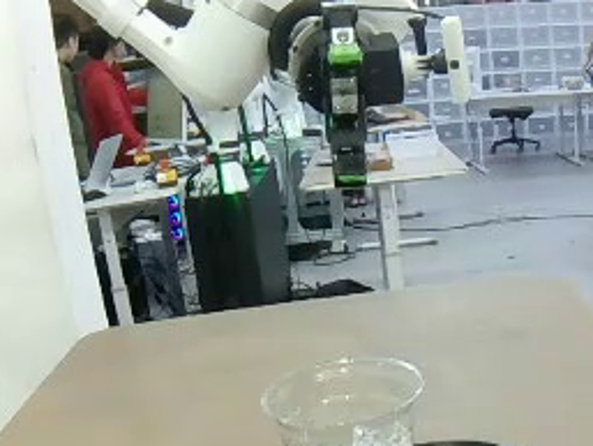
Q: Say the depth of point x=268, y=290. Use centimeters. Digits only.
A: 308.6
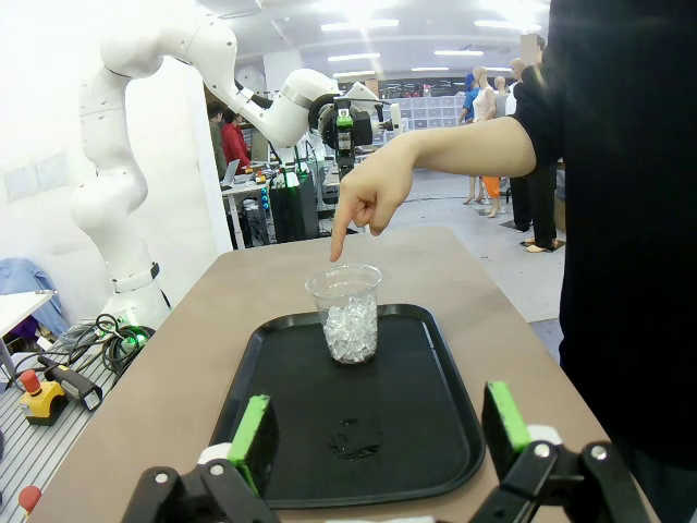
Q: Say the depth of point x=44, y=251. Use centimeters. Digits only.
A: 197.2
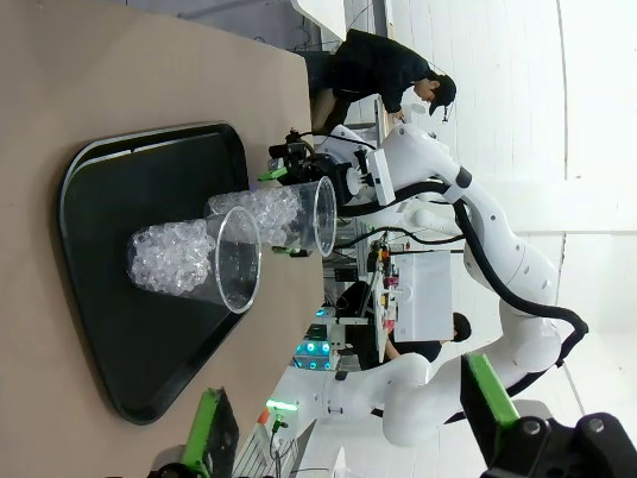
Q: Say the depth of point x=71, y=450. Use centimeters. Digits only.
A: 28.9
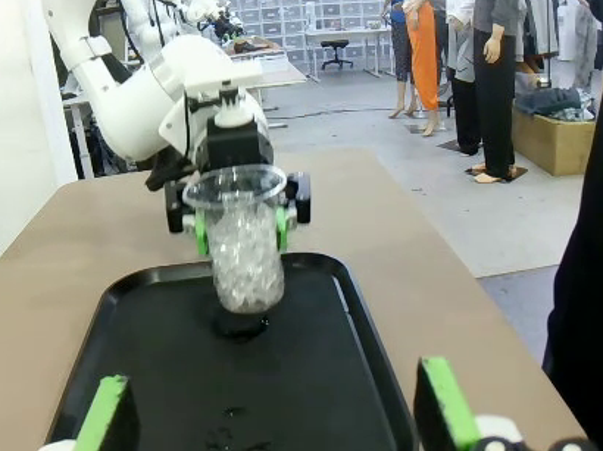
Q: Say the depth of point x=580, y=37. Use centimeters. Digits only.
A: 457.3
